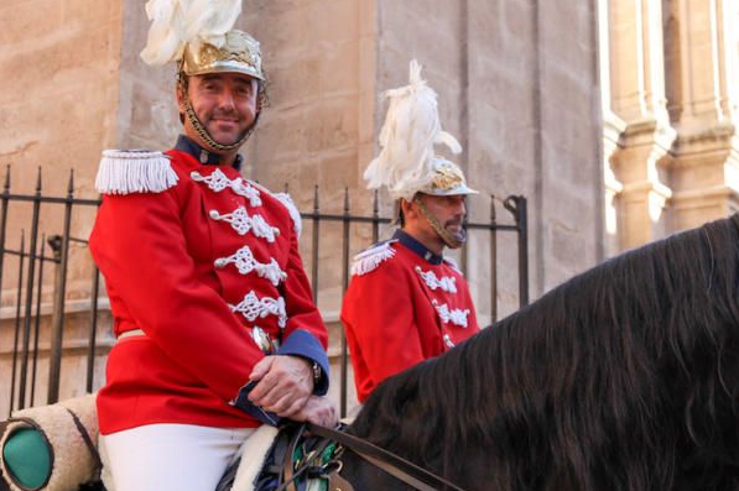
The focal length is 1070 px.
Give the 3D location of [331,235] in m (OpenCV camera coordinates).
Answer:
(-0.26, -0.07, 7.18)

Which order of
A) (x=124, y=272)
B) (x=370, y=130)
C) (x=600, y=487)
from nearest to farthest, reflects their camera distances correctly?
(x=600, y=487) < (x=124, y=272) < (x=370, y=130)

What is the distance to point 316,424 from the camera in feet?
8.35

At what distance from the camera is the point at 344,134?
24.1ft

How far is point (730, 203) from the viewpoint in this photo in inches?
819

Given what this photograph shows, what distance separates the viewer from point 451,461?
2.35 metres

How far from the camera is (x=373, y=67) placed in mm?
7223

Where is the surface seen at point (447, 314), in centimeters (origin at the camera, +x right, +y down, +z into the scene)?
(34, 30, 466)

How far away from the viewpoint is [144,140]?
678 centimetres

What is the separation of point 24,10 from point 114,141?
1.59 metres

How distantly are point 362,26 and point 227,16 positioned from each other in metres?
4.61

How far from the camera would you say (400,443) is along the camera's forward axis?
2439mm

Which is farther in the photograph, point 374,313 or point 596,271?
point 374,313

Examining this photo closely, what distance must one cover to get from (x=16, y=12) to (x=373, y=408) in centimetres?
593

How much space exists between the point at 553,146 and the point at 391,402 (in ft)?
22.2

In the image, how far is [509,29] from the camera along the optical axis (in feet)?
28.7

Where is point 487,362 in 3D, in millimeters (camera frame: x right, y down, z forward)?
(255, 256, 2345)

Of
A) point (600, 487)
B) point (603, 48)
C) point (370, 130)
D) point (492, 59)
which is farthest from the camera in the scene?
point (603, 48)

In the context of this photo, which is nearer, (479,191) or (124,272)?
(124,272)

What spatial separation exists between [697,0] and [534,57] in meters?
15.0

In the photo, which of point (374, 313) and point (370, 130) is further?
point (370, 130)

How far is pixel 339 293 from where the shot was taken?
7028mm

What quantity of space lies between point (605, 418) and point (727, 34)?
22.0 m
